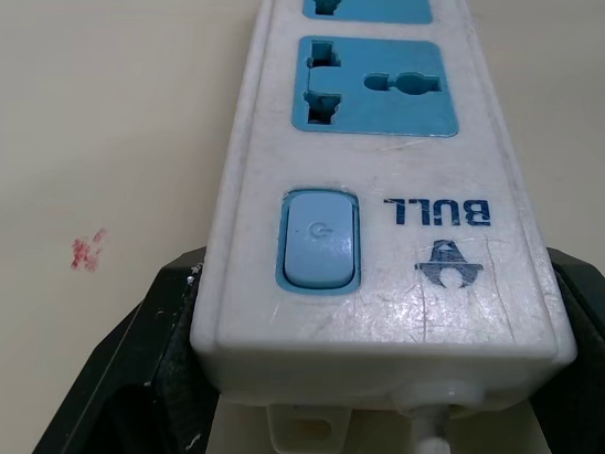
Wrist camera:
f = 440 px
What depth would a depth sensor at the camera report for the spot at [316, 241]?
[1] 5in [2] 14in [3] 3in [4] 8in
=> [3]
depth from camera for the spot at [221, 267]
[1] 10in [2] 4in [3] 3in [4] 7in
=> [3]
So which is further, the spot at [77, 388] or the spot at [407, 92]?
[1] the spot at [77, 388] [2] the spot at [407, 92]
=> [2]
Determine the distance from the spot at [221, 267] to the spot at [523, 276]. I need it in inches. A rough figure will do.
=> 2in.
